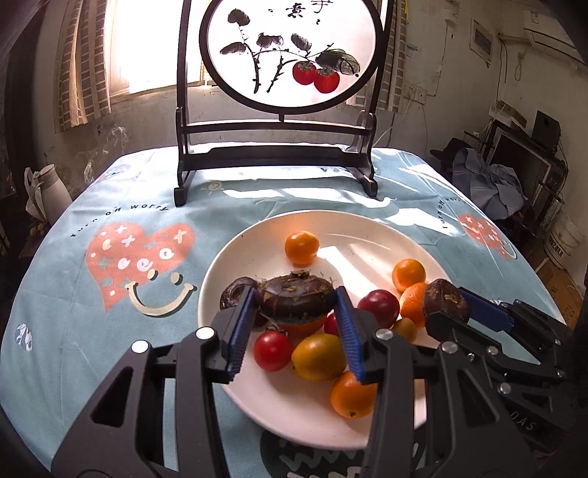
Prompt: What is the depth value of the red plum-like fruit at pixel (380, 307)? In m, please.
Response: It's 0.175 meters away.

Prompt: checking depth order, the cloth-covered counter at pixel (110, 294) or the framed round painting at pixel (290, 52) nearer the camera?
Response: The cloth-covered counter is nearer the lens.

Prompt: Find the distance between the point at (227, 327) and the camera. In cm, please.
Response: The depth is 8.5 centimeters.

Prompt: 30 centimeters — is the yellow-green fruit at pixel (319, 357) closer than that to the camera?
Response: yes

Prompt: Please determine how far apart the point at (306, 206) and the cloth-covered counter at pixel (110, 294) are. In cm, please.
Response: The distance is about 28.8 centimeters.

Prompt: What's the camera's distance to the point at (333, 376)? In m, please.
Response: 0.138 meters from the camera.

